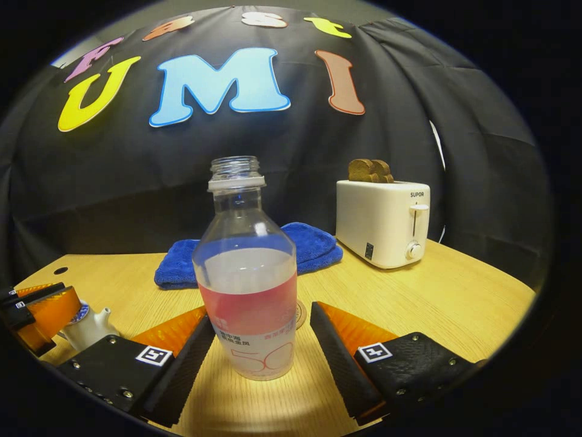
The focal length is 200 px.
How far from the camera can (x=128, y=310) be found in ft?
0.591

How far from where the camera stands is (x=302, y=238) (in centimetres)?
40.0

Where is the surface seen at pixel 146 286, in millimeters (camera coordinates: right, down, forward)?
(-260, 143, 259)

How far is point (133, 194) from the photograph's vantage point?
37.7 cm

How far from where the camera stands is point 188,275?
26.4cm

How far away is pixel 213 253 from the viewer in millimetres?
83

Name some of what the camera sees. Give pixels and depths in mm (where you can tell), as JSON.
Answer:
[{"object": "pale wooden table", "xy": [448, 303]}, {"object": "white toaster", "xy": [382, 221], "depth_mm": 297}, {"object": "water bottle", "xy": [248, 285]}]

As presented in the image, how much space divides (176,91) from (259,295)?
58.0 cm

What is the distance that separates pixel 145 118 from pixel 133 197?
0.254m

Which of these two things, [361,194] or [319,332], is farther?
[361,194]

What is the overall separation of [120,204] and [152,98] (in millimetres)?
355

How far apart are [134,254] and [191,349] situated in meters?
0.525

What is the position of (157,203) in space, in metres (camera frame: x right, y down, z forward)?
(-0.334, -0.048, 0.403)

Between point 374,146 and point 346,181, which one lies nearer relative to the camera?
point 346,181

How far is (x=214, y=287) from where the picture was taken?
82mm

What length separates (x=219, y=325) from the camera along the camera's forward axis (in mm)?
89

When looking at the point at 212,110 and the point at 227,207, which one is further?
the point at 212,110

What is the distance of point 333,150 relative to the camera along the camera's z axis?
490mm
